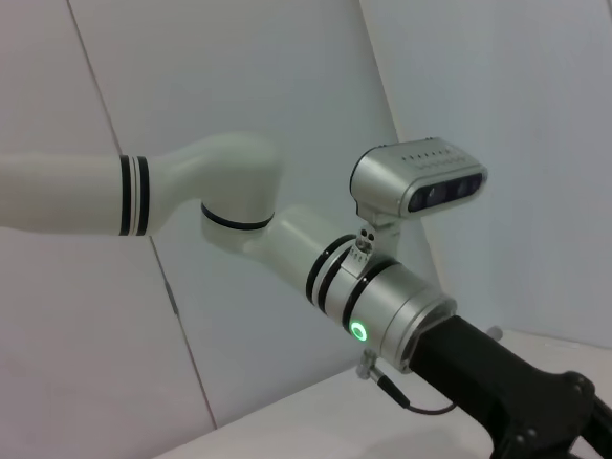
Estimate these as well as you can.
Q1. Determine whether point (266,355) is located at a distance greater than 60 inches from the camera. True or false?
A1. False.

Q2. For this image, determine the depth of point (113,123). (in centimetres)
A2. 81.8 centimetres.

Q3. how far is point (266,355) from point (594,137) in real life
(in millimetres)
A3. 513 millimetres.

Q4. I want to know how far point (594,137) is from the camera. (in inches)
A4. 25.0 inches.

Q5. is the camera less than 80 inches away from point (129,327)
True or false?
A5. True.

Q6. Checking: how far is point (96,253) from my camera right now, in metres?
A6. 0.825 metres.

